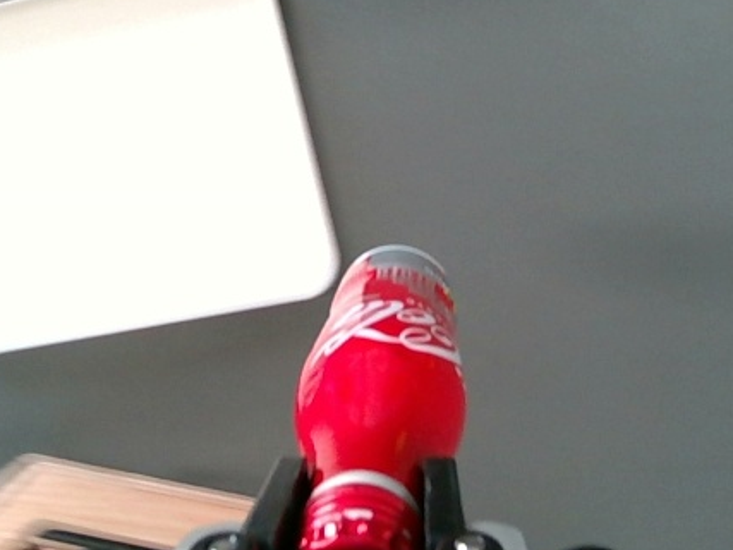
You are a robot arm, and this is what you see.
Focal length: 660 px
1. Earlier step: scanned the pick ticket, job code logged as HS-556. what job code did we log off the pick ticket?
The logged job code was HS-556.
2. Tell me the distance between the camera and the bottle at pixel (376, 370). (in cm) Tell me briefly.
I'd estimate 17 centimeters.
3. How far away from the viewer does the surface at (653, 91) sit (cm)? Tell me briefly.
It's about 46 centimeters away.
4. Estimate how far from the lens the surface at (93, 499) is. (in cm) Tell me briefly.
About 58 centimeters.
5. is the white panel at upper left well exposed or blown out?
blown out, almost pure white
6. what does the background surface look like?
plain, smooth grey surface
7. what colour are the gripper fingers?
black
